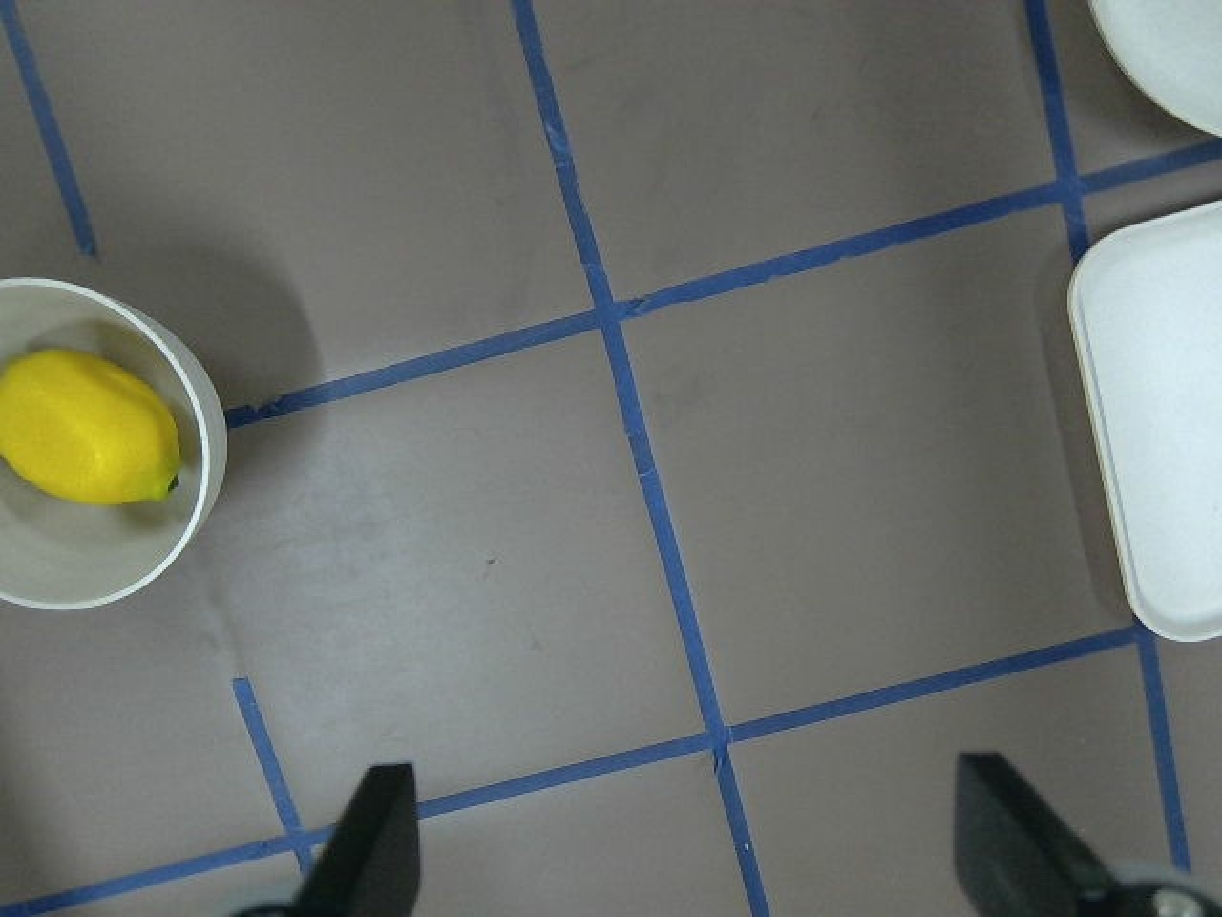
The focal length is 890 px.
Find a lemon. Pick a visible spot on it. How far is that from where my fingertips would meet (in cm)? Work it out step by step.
Where the fingertips would meet: at (680, 778), depth ≈ 16.0 cm
Lemon: at (86, 430), depth ≈ 40.9 cm
Forward = object depth - fingertip depth = 40.9 - 16.0 = 24.9 cm
Right of the fingertips ≈ -25.5 cm
Down from the fingertips ≈ -7.0 cm
Distance = √(forward² + right² + down²) = √(24.9² + (-25.5)² + (-7.0)²) = 36.3 cm
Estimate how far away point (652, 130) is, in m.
0.44
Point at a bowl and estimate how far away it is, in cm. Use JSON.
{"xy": [69, 554], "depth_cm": 44.6}
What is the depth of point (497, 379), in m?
0.46
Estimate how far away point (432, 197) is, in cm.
44.5
